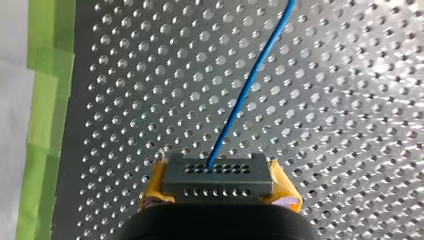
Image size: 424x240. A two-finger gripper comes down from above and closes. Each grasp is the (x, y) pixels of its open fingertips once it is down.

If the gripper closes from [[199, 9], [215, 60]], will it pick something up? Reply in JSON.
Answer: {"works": false, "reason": "misses"}

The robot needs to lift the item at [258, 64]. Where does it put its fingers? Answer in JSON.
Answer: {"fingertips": [[243, 52], [273, 70]]}

